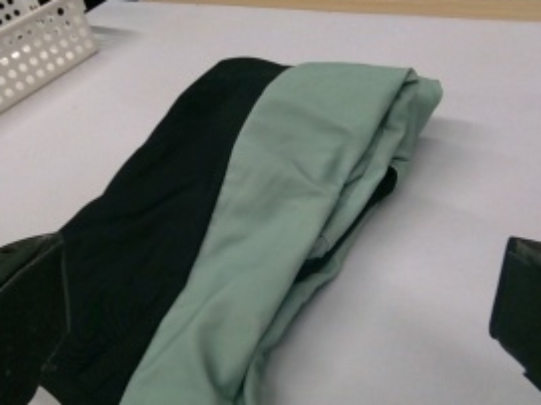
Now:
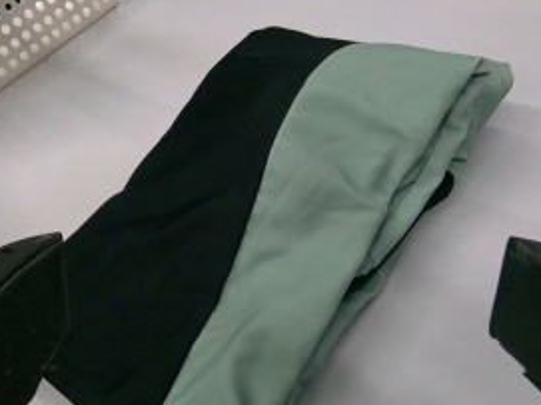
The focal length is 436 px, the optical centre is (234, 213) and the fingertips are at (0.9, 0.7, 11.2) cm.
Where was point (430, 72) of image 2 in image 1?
[368, 81]
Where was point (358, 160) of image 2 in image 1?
[311, 155]
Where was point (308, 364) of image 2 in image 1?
[268, 330]
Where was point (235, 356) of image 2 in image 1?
[201, 324]
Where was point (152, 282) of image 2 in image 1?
[125, 269]
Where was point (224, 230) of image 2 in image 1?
[192, 219]
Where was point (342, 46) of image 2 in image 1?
[294, 66]
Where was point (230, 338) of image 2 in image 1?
[196, 311]
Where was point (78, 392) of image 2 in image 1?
[49, 375]
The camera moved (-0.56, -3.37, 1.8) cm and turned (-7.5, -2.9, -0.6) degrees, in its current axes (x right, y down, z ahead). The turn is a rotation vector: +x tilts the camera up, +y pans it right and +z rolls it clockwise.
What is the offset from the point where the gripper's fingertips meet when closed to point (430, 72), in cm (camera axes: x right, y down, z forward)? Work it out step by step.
Same point in image 1: (368, 81)
Lens distortion: small
Corrected for the turn = (368, 81) rotated by (7.5, 2.9, 0.6) degrees = (402, 14)
Parallax in y = 14 - 72 = -58 px
Pixels from centre = 14 - 213 = -199 px
Depth = (focal length * move down - pixels from centre * move ahead) / parallax = (436 * (-3.37) - (-199) * 1.8) / (-58) = (-1469.32 - (-358.2)) / (-58) = -1111.12 / (-58) = 19.2 cm
Right of the camera = (x - centre x) * depth / focal length = (430 - 234) * 19.2 / 436 = 8.6 cm
Down from the camera = (y - centre y) * depth / focal length = (72 - 213) * 19.2 / 436 = -6.2 cm
Offset = (right, down, depth) - fingertips = (8.6, -6.2, 19.2) - (0.9, 0.7, 11.2) = (7.7, -6.9, 8.0) cm
Between the fingers? no
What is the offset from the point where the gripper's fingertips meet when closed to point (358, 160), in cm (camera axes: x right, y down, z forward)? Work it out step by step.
Same point in image 1: (311, 155)
Lens distortion: small
Corrected for the turn = (311, 155) rotated by (7.5, 2.9, 0.6) degrees = (337, 96)
Parallax in y = 96 - 160 = -64 px
Pixels from centre = 96 - 213 = -117 px
Depth = (focal length * move down - pixels from centre * move ahead) / parallax = (436 * (-3.37) - (-117) * 1.8) / (-64) = (-1469.32 - (-210.6)) / (-64) = -1258.72 / (-64) = 19.7 cm
Right of the camera = (x - centre x) * depth / focal length = (358 - 234) * 19.7 / 436 = 5.6 cm
Down from the camera = (y - centre y) * depth / focal length = (160 - 213) * 19.7 / 436 = -2.4 cm
Offset = (right, down, depth) - fingertips = (5.6, -2.4, 19.7) - (0.9, 0.7, 11.2) = (4.7, -3.1, 8.5) cm
Between the fingers? no
